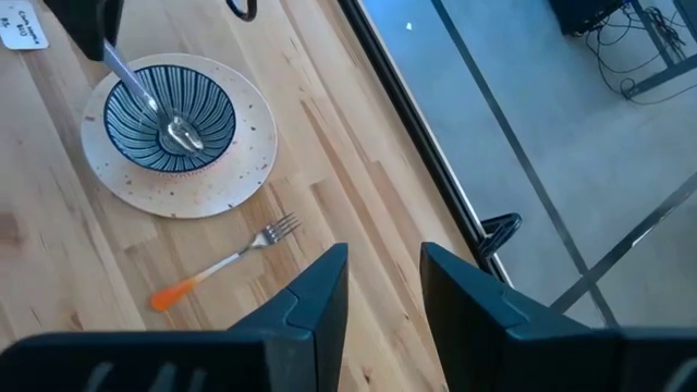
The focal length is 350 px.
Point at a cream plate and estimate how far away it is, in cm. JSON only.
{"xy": [199, 194], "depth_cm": 40.3}
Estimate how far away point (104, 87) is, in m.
0.387
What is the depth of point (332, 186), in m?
0.476
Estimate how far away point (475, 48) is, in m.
2.188
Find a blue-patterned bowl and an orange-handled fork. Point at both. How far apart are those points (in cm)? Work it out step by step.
Blue-patterned bowl: at (192, 98), depth ≈ 39.5 cm
Orange-handled fork: at (269, 235), depth ≈ 42.5 cm
Offset in the image plane ≈ 17.6 cm
Depth offset = 42.5 − 39.5 = 3.0 cm
Straight-line distance = √(offset in the image plane² + depth offset²) = √(17.6² + 3.0²) = 17.9 cm
